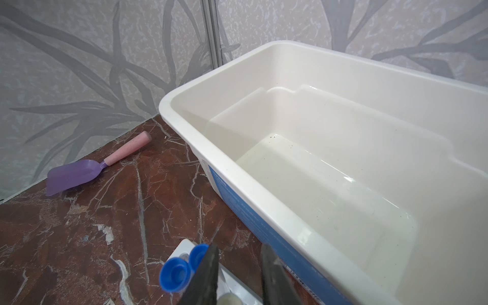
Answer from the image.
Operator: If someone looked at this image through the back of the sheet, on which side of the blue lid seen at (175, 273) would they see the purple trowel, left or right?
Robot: Right.
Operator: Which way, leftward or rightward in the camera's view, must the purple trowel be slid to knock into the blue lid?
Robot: Rightward.
